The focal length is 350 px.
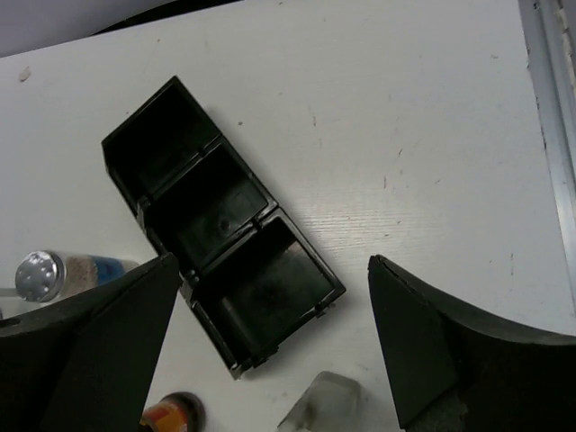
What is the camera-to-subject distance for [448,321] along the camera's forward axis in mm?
78

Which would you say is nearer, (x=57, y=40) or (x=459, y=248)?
(x=459, y=248)

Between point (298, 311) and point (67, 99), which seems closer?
point (298, 311)

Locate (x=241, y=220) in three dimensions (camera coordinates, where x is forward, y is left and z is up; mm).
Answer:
(495, 65, 2)

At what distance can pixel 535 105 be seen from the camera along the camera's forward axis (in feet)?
1.402

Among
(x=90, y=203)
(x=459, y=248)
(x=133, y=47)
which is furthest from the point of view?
(x=133, y=47)

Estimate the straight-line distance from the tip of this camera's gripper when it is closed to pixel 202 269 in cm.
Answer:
28.2

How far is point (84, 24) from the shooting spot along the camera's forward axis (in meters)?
0.649

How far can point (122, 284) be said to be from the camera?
0.103m

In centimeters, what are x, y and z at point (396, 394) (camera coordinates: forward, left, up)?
(11.2, -3.5, -5.5)

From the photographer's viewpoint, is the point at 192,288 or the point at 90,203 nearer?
the point at 192,288

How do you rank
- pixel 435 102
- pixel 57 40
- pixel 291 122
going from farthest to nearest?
pixel 57 40, pixel 291 122, pixel 435 102

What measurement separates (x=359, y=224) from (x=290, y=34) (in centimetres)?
31.2

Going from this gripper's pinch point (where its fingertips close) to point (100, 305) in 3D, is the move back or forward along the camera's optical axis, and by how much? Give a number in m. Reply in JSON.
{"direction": "back", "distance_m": 0.061}

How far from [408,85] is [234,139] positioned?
254 mm

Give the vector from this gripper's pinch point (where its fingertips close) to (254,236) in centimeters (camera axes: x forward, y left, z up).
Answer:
(25.7, 3.3, -0.1)

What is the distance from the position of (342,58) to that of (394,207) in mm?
230

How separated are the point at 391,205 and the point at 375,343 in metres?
0.171

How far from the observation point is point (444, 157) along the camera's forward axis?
0.443 m

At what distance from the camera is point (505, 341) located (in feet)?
0.190

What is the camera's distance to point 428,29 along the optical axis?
1.573 feet

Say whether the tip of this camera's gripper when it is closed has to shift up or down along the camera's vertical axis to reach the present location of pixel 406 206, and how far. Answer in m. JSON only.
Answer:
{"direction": "up", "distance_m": 0.035}

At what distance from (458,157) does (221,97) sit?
0.350 metres

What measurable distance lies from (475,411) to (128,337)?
90mm

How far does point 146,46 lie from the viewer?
1.969ft

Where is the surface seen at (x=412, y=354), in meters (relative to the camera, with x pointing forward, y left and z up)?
(0.096, -0.034, -0.037)

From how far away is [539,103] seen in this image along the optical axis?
1.421ft
